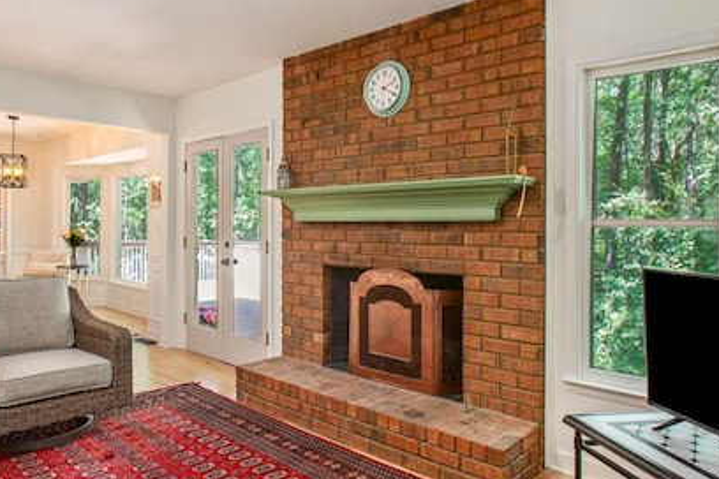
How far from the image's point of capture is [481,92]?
3111 millimetres

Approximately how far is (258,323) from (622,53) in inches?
124

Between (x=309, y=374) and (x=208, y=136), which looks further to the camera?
(x=208, y=136)

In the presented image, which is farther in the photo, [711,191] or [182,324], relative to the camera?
[182,324]

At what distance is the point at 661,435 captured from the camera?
2.29m

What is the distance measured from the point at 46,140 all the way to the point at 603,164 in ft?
26.2

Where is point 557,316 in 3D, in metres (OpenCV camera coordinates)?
(0.98, 0.38, 2.97)

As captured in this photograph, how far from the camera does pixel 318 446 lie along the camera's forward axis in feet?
9.99

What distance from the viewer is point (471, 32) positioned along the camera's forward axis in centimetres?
314

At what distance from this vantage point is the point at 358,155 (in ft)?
12.1

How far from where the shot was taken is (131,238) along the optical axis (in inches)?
297

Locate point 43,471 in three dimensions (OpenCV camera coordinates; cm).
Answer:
(-154, 113, 257)

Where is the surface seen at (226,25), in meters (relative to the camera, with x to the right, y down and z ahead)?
(-0.84, -1.35, 3.38)

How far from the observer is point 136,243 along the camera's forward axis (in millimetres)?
7437

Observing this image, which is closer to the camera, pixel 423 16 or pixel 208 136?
pixel 423 16

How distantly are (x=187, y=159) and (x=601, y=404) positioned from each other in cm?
399

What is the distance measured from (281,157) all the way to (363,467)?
2.37 metres

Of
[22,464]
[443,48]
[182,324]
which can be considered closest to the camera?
[22,464]

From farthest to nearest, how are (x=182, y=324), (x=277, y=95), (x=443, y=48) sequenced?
(x=182, y=324), (x=277, y=95), (x=443, y=48)

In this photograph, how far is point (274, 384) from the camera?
11.6 feet

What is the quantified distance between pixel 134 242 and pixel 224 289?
10.8 feet

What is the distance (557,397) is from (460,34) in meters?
2.00

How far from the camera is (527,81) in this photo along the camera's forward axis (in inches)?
117
